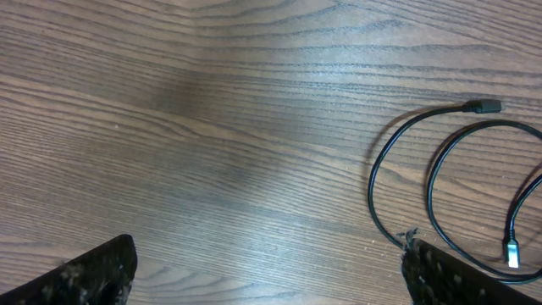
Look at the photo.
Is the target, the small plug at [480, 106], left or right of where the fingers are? It's right for the small plug at [480, 106].
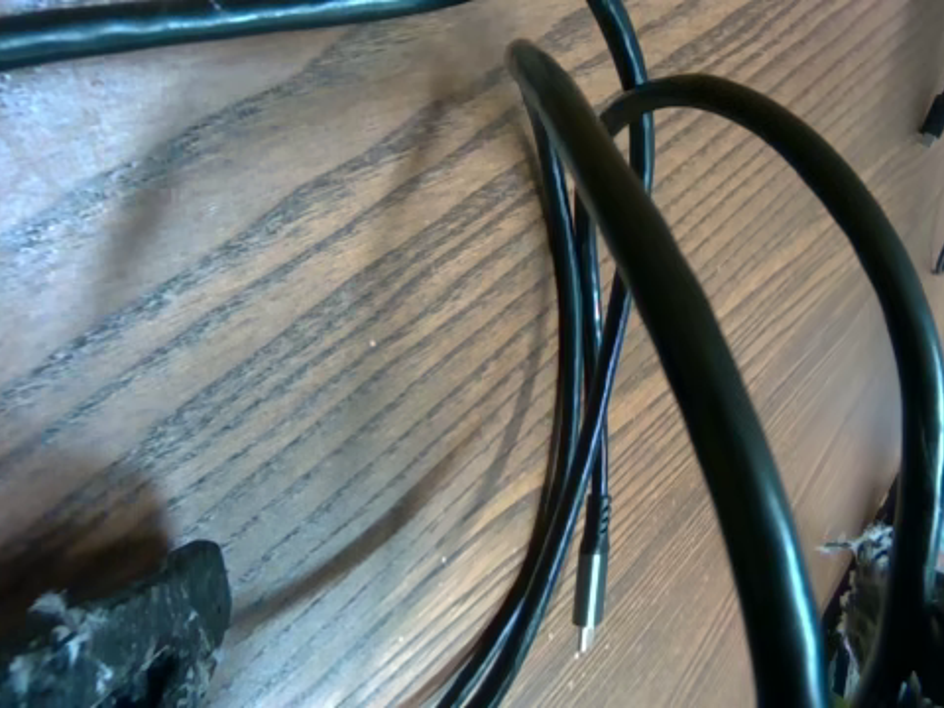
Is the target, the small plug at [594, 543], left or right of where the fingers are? It's right for the small plug at [594, 543].
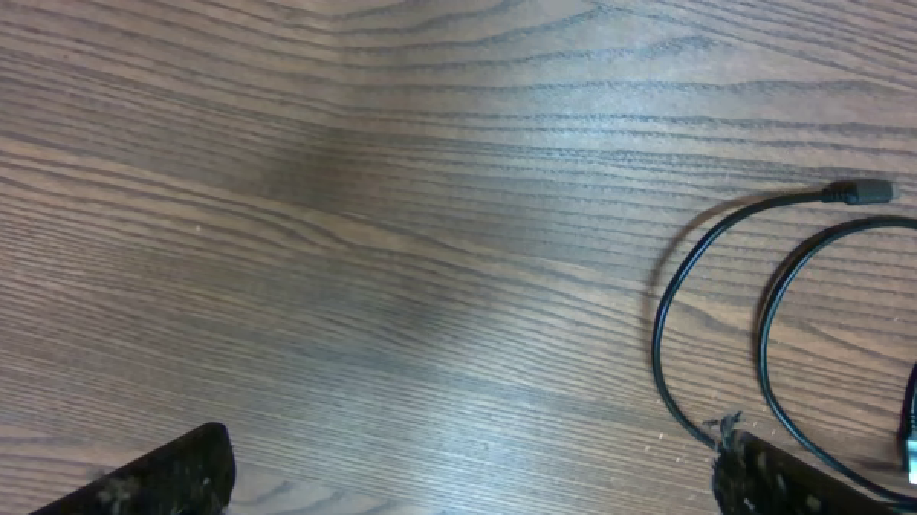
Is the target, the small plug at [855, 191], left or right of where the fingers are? It's right for the small plug at [855, 191].
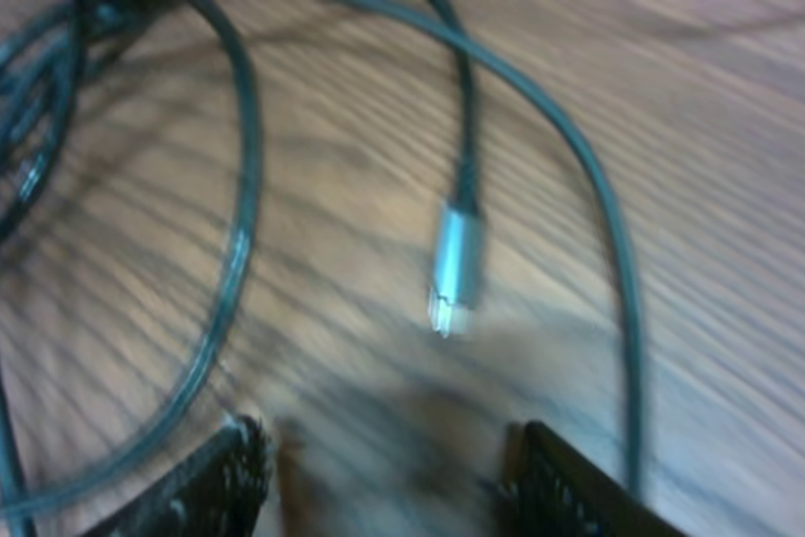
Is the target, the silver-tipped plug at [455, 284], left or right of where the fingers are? It's right for the silver-tipped plug at [455, 284].
